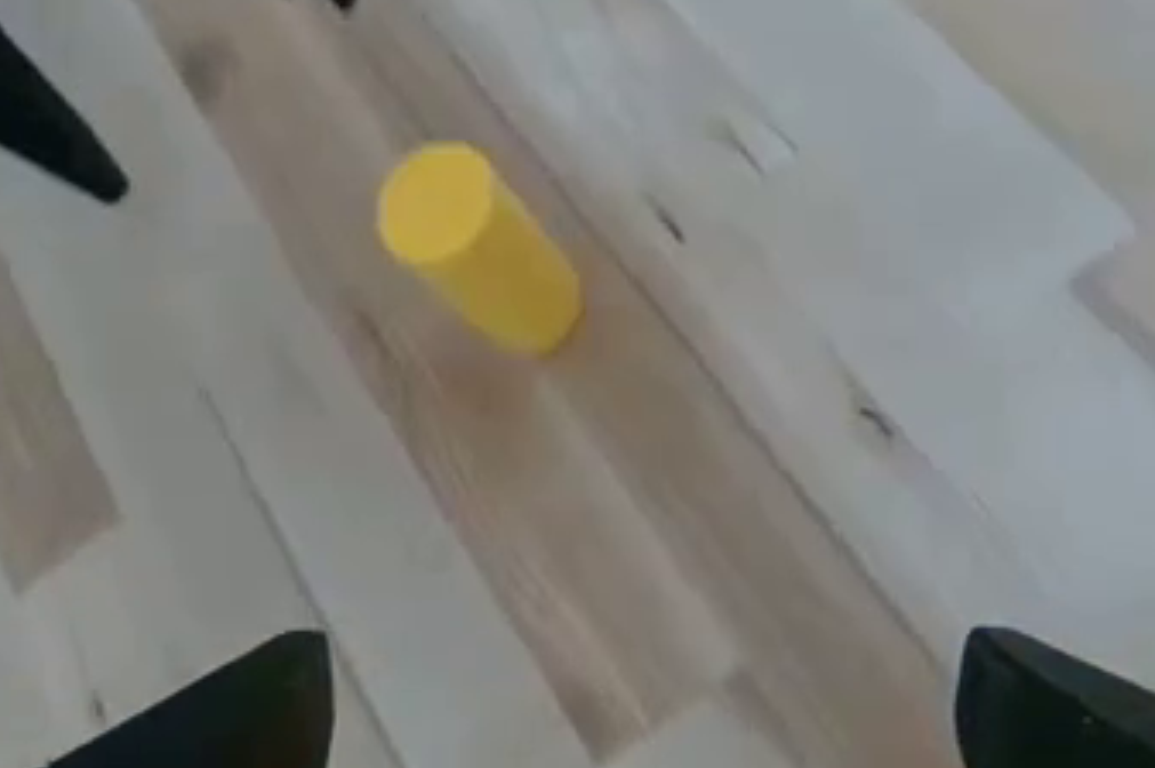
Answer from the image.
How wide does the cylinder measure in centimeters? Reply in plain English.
The cylinder is approximately 2.9 cm in width.

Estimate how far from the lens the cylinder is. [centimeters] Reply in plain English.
The range from the camera to the cylinder is 24.9 cm.

